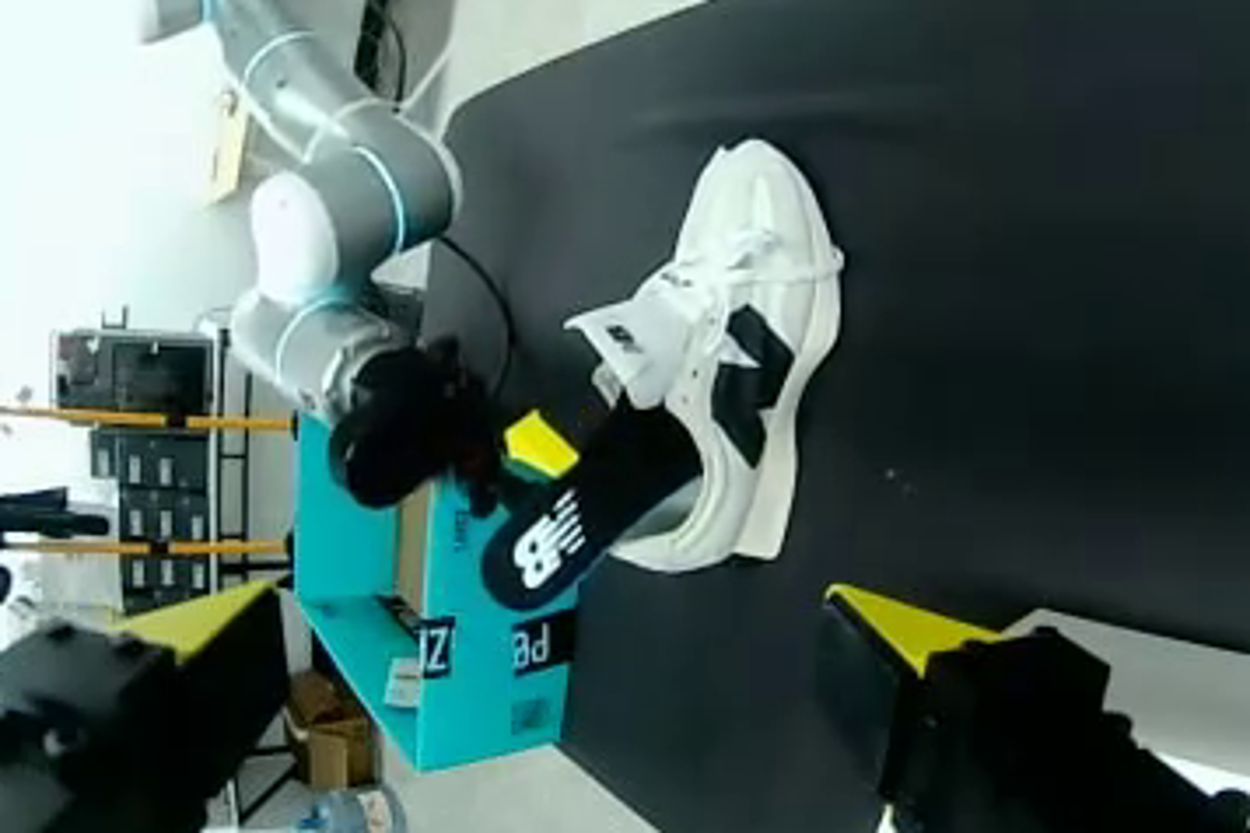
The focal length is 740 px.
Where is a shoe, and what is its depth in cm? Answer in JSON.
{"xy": [723, 337], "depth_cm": 42.9}
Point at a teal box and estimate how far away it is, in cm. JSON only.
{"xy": [390, 586], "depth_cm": 98.2}
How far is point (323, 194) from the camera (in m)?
0.555
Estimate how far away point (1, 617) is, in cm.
265.5
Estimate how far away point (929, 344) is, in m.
0.394
